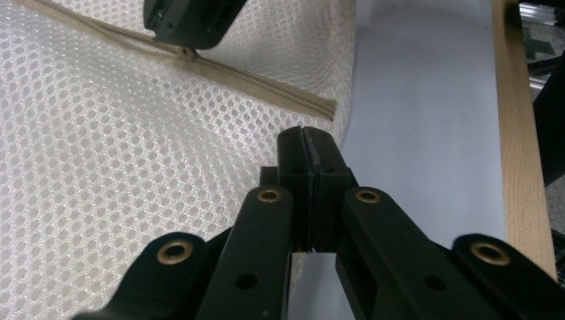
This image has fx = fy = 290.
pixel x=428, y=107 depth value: 13.3 centimeters
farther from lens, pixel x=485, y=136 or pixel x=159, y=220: pixel x=485, y=136
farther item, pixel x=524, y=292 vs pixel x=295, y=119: pixel x=295, y=119
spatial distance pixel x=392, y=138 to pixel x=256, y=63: 6.8 centimeters
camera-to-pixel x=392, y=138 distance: 12.4 centimeters
